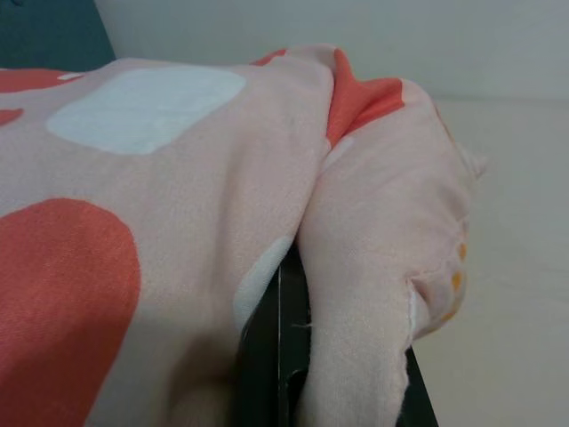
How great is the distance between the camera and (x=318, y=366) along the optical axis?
61 mm

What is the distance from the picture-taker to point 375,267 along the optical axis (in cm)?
7.1

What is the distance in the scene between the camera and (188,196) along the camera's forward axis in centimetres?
7.7

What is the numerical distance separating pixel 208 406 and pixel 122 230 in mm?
36

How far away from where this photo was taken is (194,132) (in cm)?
9.1

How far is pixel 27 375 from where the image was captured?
5.8 cm

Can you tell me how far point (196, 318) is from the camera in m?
0.068

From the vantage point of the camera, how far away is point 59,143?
88 millimetres

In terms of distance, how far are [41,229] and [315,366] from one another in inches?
2.23

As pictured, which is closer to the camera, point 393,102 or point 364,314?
point 364,314

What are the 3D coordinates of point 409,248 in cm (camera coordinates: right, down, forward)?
(2.7, 0.8, 7.9)

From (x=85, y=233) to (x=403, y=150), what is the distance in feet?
0.304

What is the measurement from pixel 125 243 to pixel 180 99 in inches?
2.19

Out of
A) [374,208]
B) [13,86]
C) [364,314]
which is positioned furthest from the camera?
[13,86]

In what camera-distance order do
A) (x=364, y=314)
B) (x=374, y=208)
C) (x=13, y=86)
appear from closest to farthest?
(x=364, y=314) → (x=374, y=208) → (x=13, y=86)

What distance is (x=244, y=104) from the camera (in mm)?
108

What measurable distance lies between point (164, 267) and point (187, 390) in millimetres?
23

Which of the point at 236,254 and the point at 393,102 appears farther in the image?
the point at 393,102

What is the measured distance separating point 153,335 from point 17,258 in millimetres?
29

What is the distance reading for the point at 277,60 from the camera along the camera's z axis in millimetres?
159

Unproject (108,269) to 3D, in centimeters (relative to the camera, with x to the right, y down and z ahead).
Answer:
(-3.2, 1.1, 6.6)

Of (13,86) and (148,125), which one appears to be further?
(13,86)

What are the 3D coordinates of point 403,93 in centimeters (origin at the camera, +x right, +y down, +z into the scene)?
(4.9, -4.9, 15.3)
